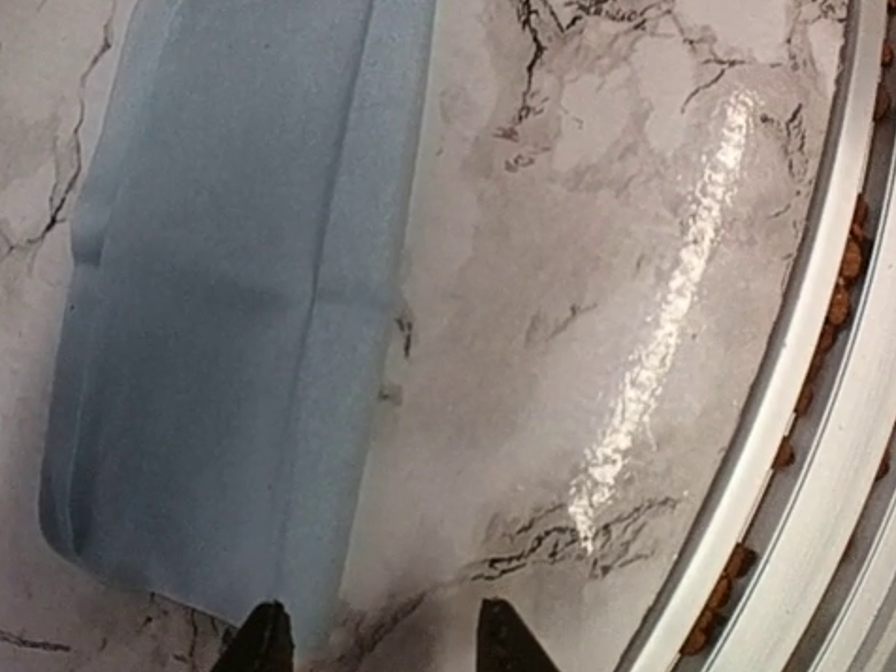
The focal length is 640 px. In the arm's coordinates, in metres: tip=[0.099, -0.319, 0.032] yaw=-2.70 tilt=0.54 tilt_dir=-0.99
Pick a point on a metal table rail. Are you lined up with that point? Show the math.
Metal table rail: at (874, 324)
Going straight down, the gripper lands at: (393, 582)
Offset right in the image ≈ 0.110 m
Offset up in the image ≈ 0.046 m
Image right, in the arm's axes = (cos(yaw), sin(yaw)) = (cos(-2.70), sin(-2.70)) = (-0.904, -0.427)
Image up, in the arm's axes = (-sin(yaw), cos(yaw)) = (0.427, -0.904)
Move = offset right × image right + offset up × image up = 0.110 × (-0.904, -0.427) + 0.046 × (0.427, -0.904) = (-0.080, -0.089) m
Goal = tip + move = (0.099, -0.319) + (-0.080, -0.089) = (0.019, -0.408) m
Distance to move = √((-0.080)² + (-0.089)²) = 0.120 m
Lined up (within 0.02 m)? 0.120 ≥ 0.02, so no
